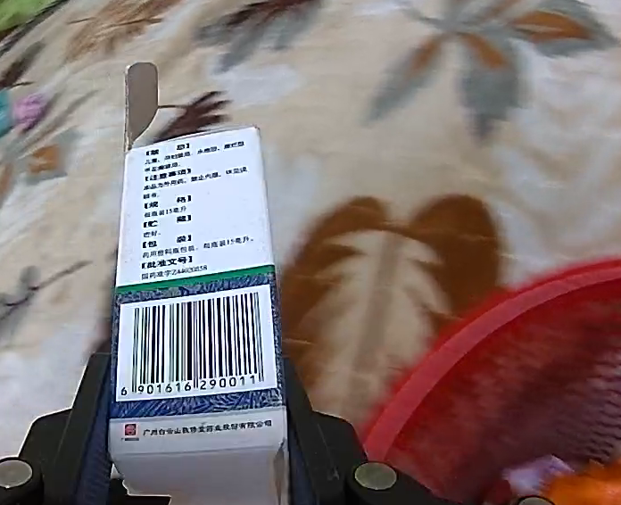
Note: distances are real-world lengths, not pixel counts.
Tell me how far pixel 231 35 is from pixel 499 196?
0.26 meters

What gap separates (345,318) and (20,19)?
66.9 centimetres

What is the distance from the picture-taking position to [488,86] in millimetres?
270

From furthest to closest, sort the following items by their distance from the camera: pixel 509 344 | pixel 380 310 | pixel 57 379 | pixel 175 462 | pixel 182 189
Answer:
pixel 57 379 → pixel 380 310 → pixel 509 344 → pixel 182 189 → pixel 175 462

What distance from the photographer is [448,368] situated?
190 millimetres

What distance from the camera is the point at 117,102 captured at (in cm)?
39.9

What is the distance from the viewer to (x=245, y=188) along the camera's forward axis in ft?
0.39

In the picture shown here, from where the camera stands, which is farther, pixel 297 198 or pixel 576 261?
pixel 297 198

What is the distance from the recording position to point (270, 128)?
0.31 meters

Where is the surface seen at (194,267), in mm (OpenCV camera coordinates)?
(-24, 3, 111)

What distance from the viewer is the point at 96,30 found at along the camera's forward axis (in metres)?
0.51

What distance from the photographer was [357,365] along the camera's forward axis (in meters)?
0.22

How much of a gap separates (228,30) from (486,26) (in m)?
0.20

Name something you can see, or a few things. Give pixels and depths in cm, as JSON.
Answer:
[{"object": "barcode", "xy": [196, 344], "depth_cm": 10.3}]

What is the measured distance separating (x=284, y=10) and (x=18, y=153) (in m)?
0.25

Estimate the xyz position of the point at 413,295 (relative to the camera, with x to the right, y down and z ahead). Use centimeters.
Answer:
(4.4, 1.8, 22.8)

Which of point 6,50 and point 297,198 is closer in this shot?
point 297,198

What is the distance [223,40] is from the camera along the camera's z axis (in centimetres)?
39.6
